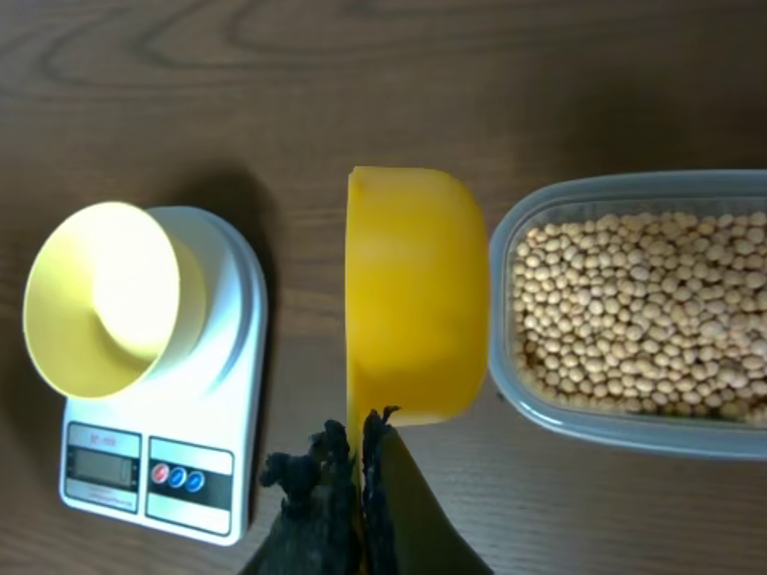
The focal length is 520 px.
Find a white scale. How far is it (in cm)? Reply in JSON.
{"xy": [155, 470], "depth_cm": 35.1}
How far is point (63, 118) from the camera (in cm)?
46.2
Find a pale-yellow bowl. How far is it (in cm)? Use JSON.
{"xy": [98, 304], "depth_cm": 35.8}
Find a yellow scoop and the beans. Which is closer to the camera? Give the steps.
Yellow scoop: at (414, 296), depth ≈ 10.5 cm
Beans: at (667, 312), depth ≈ 23.3 cm
Depths: 10.5 < 23.3
Answer: yellow scoop
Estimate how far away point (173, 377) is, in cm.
33.9
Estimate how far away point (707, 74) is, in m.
0.297
